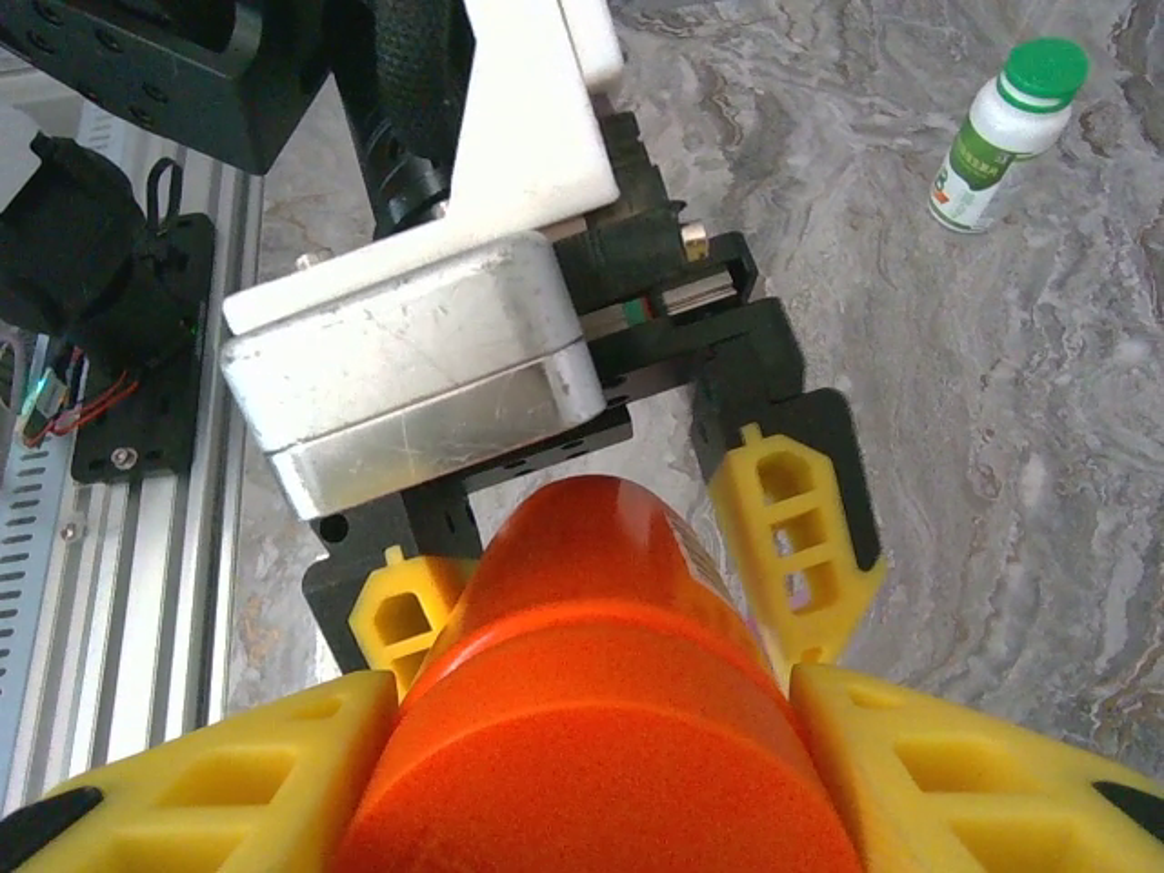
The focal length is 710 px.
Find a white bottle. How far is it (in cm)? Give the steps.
Pixel: (1021, 113)
Endpoints: (972, 107), (1038, 155)
Span in the image = √((1038 − 972)² + (155 − 107)²) = 82 px
Actual span ≈ 4.6 cm
Depth = focal length × actual span / span in the image = 710 × 4.6 / 82 = 39.8 cm
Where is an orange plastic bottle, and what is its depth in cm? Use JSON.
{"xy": [595, 719], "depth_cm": 6.0}
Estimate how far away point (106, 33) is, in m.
0.154
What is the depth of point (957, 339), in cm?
42.9
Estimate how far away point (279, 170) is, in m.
0.524
